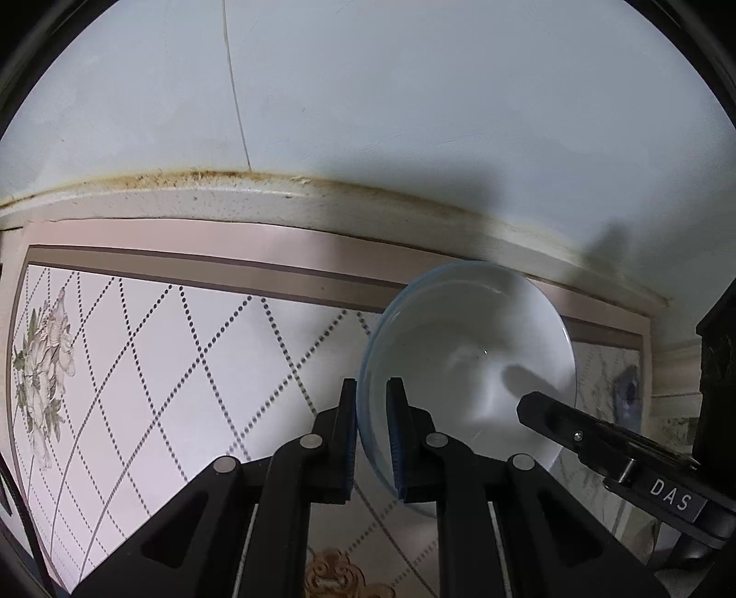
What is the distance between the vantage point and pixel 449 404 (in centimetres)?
15.3

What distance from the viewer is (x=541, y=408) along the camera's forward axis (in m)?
0.114

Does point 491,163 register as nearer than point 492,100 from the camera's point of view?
No

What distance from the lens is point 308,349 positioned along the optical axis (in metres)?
0.182

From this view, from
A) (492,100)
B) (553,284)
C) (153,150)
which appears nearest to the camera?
(492,100)

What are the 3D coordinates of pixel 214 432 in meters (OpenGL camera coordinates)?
(-0.104, -0.080, -0.156)

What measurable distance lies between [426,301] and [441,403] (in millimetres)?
60

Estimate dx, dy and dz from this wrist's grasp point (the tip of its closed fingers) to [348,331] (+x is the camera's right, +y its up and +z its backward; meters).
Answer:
(-0.014, 0.022, -0.059)

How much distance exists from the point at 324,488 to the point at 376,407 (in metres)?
0.085

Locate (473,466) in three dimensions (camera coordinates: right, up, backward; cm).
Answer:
(2.6, -4.0, -6.2)

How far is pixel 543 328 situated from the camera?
0.428ft

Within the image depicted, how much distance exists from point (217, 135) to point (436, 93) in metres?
0.139

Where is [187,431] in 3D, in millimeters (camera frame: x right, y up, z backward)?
(-125, -81, -151)

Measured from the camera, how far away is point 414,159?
0.533ft

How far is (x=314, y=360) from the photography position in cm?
18.1

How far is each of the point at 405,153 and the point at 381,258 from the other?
0.257 feet

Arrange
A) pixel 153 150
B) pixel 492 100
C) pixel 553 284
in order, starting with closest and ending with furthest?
pixel 492 100 → pixel 153 150 → pixel 553 284

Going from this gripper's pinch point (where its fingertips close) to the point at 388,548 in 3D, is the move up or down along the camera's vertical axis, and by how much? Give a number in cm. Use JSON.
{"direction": "down", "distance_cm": 14.5}

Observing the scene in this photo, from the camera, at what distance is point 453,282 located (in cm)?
13.9

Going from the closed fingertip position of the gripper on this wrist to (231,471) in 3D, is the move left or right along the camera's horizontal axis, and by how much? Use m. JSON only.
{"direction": "left", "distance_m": 0.037}

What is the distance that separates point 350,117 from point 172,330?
180 millimetres

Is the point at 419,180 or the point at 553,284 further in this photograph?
the point at 553,284

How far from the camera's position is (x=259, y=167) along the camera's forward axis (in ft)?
0.559

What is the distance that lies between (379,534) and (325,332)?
0.515ft

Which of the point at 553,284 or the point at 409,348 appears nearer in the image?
the point at 409,348

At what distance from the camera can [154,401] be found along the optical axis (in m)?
0.149

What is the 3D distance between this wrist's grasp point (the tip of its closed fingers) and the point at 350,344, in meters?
0.060
